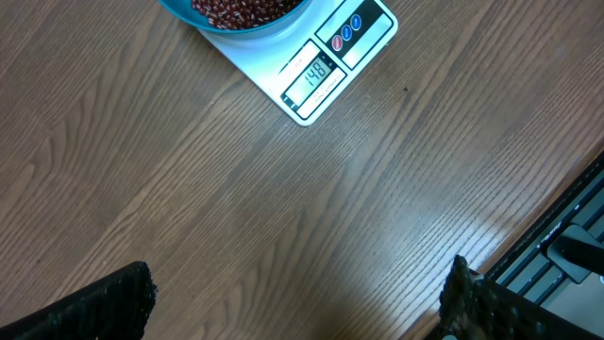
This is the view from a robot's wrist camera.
> What's the camera depth reading for the black rail @ x=566, y=250?
[A] 57 mm [B] 185 mm [C] 103 mm [D] 333 mm
D
> Say the depth of the scale @ x=329, y=65.
[A] 602 mm [B] 328 mm
B
> Tell me how far into the scene the point at x=70, y=114 sits, measured from the camera.
[A] 359 mm [B] 735 mm [C] 86 mm [D] 176 mm
A
